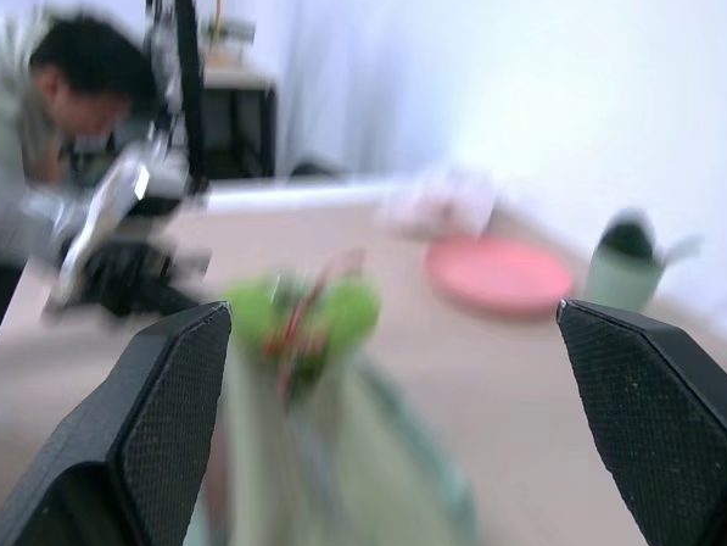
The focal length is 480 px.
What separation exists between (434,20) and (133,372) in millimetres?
1089

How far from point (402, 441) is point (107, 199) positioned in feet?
0.861

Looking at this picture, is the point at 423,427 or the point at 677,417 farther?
the point at 423,427

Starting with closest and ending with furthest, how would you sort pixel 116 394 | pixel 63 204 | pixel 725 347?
pixel 116 394 < pixel 63 204 < pixel 725 347

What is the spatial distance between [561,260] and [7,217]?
0.672 metres

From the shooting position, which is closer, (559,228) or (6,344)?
(6,344)

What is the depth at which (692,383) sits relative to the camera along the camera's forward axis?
6.7cm

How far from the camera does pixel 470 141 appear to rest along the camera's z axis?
3.125ft

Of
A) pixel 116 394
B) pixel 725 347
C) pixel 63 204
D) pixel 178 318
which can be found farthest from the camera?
pixel 725 347

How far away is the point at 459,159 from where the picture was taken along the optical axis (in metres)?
0.990

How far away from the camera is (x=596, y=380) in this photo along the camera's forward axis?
0.091 meters

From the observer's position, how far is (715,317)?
582 millimetres

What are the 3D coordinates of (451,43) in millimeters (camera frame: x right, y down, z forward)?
(175, -459, 956)

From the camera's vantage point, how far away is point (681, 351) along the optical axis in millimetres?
74

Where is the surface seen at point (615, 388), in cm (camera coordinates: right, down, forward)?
(4.3, 2.0, 8.4)

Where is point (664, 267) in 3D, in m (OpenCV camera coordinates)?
(0.303, -0.006, 0.490)

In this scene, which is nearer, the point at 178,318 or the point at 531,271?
the point at 178,318

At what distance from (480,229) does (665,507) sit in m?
0.687

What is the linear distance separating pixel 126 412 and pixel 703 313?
696 millimetres

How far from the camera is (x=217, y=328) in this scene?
0.094 meters

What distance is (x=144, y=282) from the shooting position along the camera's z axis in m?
0.308

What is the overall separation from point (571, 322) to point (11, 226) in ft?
1.410

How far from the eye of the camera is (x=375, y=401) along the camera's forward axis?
0.388 meters
